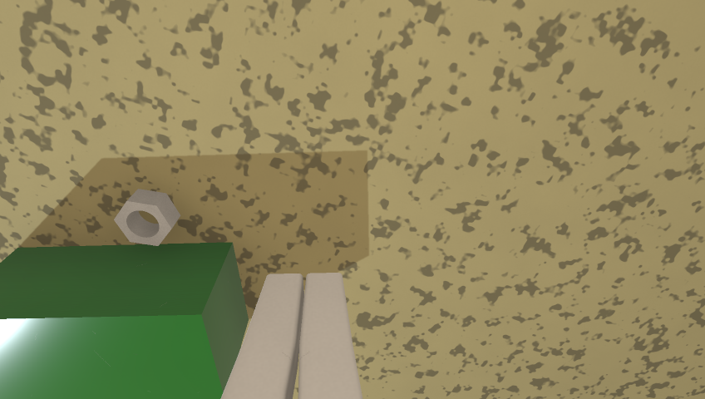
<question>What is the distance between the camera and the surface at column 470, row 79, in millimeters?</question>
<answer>It's about 201 mm away.</answer>
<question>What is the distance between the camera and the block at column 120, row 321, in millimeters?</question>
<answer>It's about 198 mm away.</answer>
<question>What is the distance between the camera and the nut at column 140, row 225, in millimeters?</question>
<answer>It's about 234 mm away.</answer>
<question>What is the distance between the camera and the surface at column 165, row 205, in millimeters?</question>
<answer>It's about 227 mm away.</answer>
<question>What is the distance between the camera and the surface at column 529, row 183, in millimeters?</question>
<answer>It's about 227 mm away.</answer>
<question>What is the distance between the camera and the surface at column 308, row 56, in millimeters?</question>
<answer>It's about 196 mm away.</answer>
